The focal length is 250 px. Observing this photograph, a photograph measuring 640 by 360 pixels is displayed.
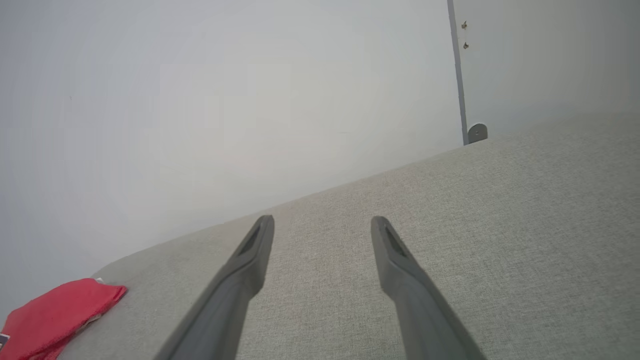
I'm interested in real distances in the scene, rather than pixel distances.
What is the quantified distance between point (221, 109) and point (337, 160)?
0.946ft

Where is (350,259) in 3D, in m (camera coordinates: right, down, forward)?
(0.035, 0.087, 0.267)

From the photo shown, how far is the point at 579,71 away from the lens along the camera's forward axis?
0.504 meters

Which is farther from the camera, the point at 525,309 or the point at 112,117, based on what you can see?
the point at 112,117

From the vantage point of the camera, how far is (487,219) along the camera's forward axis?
9.59 inches

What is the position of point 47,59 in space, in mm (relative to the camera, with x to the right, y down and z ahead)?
(-592, -263, 508)

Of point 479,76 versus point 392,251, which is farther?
point 479,76

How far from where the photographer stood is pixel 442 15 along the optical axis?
460mm

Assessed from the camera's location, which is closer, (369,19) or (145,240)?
(369,19)

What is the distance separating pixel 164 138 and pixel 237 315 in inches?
24.85

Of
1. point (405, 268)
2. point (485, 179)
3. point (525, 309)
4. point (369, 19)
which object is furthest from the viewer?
point (369, 19)

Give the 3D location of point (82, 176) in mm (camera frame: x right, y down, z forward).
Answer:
(-629, -7, 642)

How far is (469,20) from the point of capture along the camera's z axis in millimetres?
468

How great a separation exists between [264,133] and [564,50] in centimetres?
66.6

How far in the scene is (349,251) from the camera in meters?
0.278

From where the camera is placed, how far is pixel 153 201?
2.220 ft

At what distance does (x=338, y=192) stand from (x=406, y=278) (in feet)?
1.066

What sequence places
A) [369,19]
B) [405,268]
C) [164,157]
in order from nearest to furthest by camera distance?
[405,268], [369,19], [164,157]

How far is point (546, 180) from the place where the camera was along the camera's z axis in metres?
0.258

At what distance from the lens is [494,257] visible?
0.692 feet

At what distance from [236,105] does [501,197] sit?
1.664 feet

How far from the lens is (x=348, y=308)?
0.737 ft

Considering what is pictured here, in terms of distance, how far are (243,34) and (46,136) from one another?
0.574 metres
